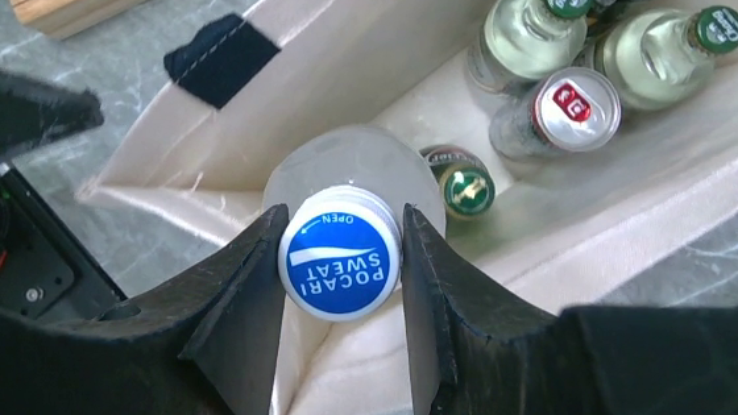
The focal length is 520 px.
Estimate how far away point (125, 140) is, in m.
0.198
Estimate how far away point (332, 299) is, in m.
0.121
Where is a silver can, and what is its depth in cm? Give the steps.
Location: (571, 113)
Edges: (535, 88), (576, 152)
Apparent size = sqrt((576 - 535)^2 + (152 - 88)^2) = 76 px
True size: about 4.6 cm
Distance = focal length * true size / apparent size = 520 * 4.6 / 76 = 31.5 cm
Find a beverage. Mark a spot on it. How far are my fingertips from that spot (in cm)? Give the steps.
Where the fingertips would meet: at (344, 218), depth: about 14.9 cm
Beverage: at (659, 57), depth: about 31.2 cm
Forward = object depth - fingertip depth = 31.2 - 14.9 = 16.3 cm
Right of the fingertips: about 18.5 cm
Down from the fingertips: about -7.7 cm
Distance = sqrt(forward^2 + right^2 + down^2) = sqrt(16.3^2 + 18.5^2 + (-7.7)^2) = 25.8 cm
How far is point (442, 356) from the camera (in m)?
0.063
